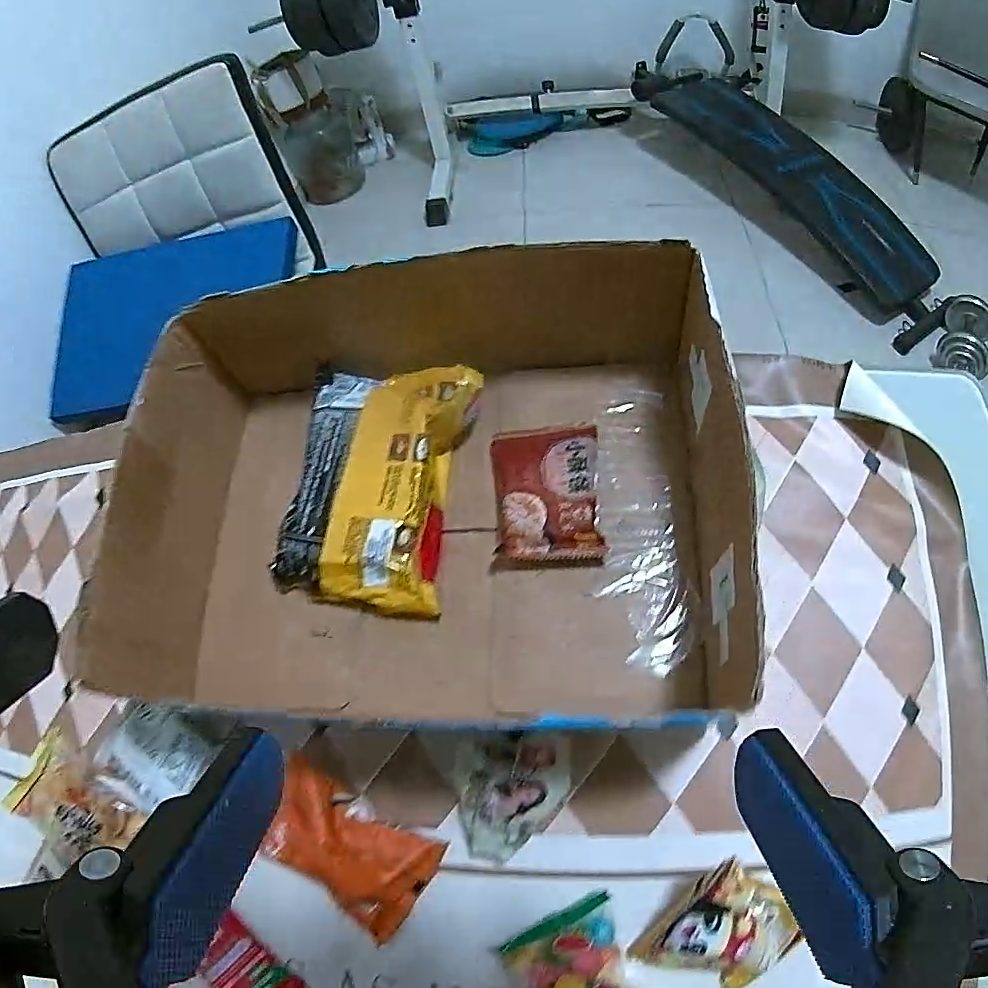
Prompt: When the wrist drifts left in the image from above the yellow panda packet at 386,520, is it going toward or away from the small red packet at 541,470?
Response: away from

Prompt: Sweeping the gripper from the image's left edge toward its right edge, which object does it meet first, the yellow panda packet at 386,520 or the small red packet at 541,470?
Response: the yellow panda packet

